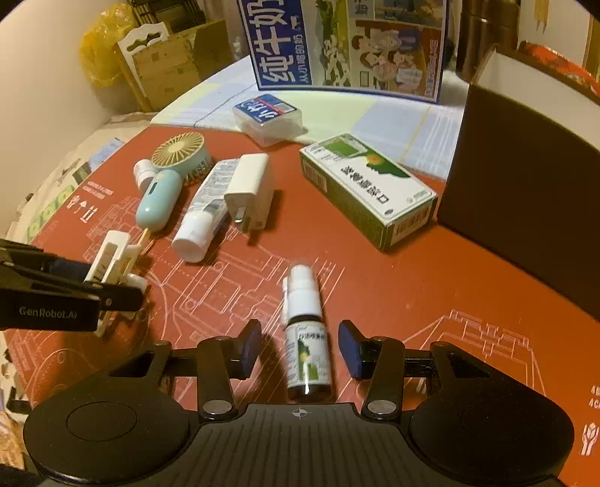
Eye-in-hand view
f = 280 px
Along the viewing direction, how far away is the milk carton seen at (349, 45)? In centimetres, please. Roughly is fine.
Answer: I'd say 29 centimetres.
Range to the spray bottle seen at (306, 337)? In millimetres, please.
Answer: 132 millimetres, roughly.
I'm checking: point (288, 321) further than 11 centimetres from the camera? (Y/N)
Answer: Y.
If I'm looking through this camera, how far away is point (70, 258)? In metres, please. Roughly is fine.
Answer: About 0.24 metres from the camera.
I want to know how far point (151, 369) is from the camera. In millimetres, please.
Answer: Roughly 69 millimetres from the viewpoint.
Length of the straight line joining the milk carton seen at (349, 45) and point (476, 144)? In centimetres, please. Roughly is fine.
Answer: Around 26 centimetres, point to point.
